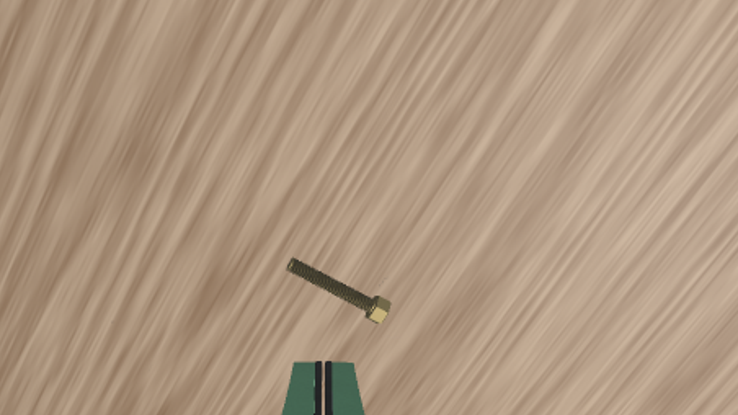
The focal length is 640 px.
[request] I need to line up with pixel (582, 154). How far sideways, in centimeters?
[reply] right 7.8 cm
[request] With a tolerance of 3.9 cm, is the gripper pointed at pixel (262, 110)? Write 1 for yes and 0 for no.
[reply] 0
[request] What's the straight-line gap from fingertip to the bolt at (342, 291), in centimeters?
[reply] 3.2 cm
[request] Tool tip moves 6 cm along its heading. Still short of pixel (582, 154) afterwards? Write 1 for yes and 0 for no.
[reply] 0
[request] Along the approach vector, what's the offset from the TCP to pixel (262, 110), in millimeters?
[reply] 35 mm
